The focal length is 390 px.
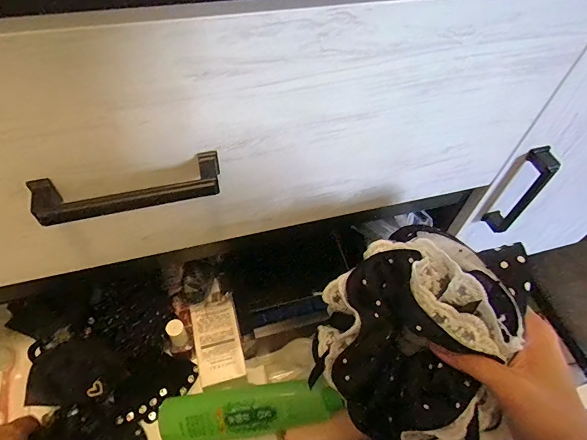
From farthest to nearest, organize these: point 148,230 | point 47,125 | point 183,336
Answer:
point 183,336 > point 148,230 > point 47,125

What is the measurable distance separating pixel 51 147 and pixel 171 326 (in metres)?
0.238

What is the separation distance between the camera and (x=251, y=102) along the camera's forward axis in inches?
9.35

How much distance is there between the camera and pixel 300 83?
0.237 m

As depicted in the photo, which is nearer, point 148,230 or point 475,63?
point 475,63

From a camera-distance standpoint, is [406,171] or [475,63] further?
[406,171]

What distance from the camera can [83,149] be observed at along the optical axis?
233 mm

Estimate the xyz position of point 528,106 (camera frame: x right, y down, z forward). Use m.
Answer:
(0.196, -0.094, 0.323)

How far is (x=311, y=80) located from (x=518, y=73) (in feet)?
0.517

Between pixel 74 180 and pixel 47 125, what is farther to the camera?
pixel 74 180

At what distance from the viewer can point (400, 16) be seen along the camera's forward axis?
0.221m

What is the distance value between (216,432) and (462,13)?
40.4 cm

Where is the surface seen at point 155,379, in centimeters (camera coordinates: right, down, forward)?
(-14.9, 17.1, 41.8)

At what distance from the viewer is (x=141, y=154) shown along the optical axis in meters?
0.247

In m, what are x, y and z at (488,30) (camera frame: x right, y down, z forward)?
(0.122, -0.118, 0.242)

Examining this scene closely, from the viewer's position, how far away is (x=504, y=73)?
27.5cm

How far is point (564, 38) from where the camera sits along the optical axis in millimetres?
262

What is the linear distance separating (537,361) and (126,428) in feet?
1.250

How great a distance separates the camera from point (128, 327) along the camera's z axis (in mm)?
420

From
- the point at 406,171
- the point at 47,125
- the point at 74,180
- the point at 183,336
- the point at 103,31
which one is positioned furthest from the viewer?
the point at 183,336

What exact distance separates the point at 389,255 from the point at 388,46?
0.157 metres

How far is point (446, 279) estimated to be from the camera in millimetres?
292

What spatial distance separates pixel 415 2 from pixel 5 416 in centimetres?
53.1
